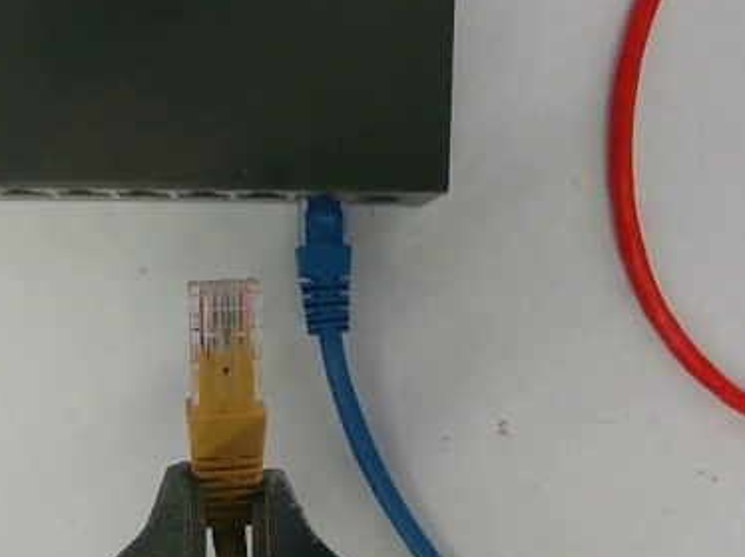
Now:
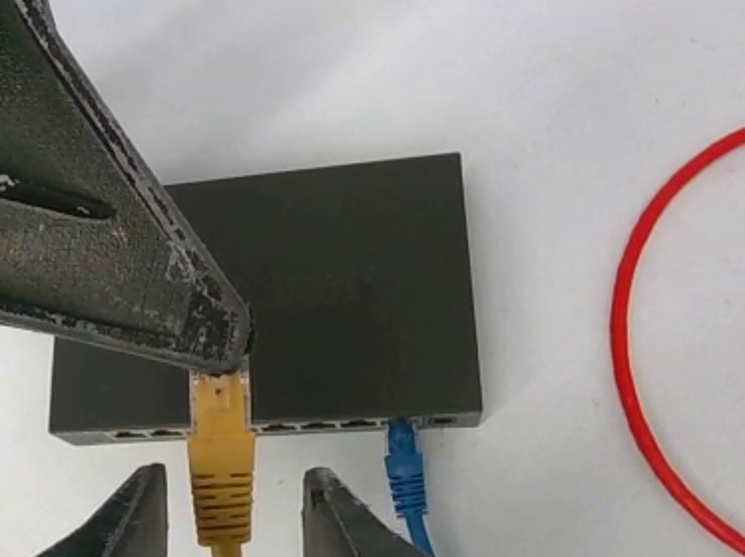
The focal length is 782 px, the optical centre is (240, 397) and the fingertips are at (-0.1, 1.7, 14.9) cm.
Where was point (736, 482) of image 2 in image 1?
[721, 300]
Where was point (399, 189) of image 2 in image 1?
out of view
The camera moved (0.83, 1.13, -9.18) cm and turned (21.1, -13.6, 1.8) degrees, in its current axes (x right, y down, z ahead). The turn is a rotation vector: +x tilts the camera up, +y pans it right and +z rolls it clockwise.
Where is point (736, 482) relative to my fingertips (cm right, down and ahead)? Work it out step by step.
Match in image 1: (721, 300)
Lens distortion: small
Corrected for the turn = (721, 300) rotated by (-21.1, 13.6, -1.8) degrees = (1044, 582)
Disparity in x = 1044 - 736 = 308 px
Pixels from centre = 1044 - 240 = 804 px
Depth = (focal length * move right - pixels from centre * move ahead) / disparity = (782 * 0.83 - 804 * (-9.18)) / 308 = (649.06 - (-7380.72)) / 308 = 8029.78 / 308 = 26.1 cm
Right of the camera ~ 16.8 cm
Down from the camera ~ 2.9 cm
From the fingertips = (right, down, depth) - fingertips = (16.8, 2.9, 26.1) - (-0.1, 1.7, 14.9) = (16.9, 1.2, 11.2) cm
Between the fingers? no
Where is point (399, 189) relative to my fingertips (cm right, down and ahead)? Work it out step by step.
Match in image 1: out of view, so can't triangulate
Depth ~ 29.0 cm
Right of the camera = (x - centre x) * depth / focal length = (399 - 240) * 29.0 / 782 = 5.9 cm
Down from the camera = (y - centre y) * depth / focal length = (189 - 397) * 29.0 / 782 = -7.7 cm
From the fingertips = (right, down, depth) - fingertips = (5.9, -7.7, 29.0) - (-0.1, 1.7, 14.9) = (6.0, -9.4, 14.1) cm
Between the fingers? no
